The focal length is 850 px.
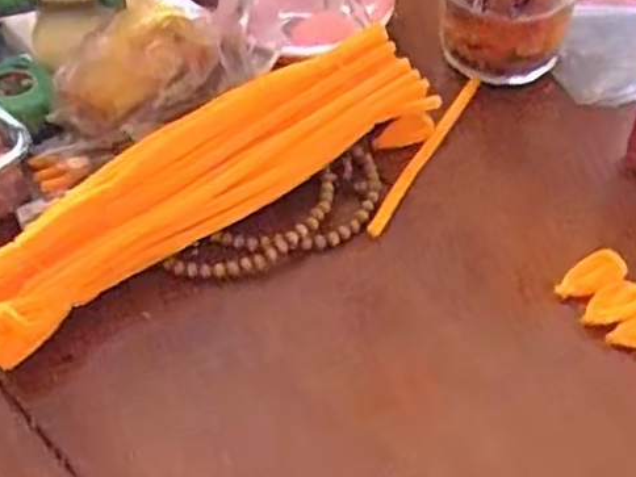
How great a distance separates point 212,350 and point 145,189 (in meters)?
0.094

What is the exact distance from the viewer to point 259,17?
569 millimetres

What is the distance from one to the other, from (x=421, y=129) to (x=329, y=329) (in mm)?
153

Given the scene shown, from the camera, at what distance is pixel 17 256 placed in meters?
0.429

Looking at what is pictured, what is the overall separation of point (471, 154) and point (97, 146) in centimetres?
23.1

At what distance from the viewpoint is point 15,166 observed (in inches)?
19.00

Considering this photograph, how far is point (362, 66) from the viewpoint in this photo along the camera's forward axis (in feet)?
1.721

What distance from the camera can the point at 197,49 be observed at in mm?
508

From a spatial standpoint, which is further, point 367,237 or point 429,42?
point 429,42

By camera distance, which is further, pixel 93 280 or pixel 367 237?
pixel 367 237

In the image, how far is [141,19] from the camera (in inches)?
20.06

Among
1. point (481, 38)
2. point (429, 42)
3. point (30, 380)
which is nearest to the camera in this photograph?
point (30, 380)

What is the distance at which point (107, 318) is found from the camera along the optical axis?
17.88 inches

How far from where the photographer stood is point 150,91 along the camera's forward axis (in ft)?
1.675

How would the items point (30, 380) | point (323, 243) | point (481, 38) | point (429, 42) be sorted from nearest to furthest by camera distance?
point (30, 380) → point (323, 243) → point (481, 38) → point (429, 42)

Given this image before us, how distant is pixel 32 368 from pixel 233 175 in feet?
0.496

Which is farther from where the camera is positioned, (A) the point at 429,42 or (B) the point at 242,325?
(A) the point at 429,42

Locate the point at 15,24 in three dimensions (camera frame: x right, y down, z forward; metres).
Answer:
(-0.211, -0.149, 0.580)

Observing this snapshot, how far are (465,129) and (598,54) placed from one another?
122 millimetres

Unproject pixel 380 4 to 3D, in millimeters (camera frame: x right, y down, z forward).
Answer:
(41, -155, 568)

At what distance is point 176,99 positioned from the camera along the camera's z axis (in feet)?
1.712

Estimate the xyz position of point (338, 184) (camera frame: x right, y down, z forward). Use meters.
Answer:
(0.012, -0.032, 0.505)

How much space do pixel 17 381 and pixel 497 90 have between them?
354mm
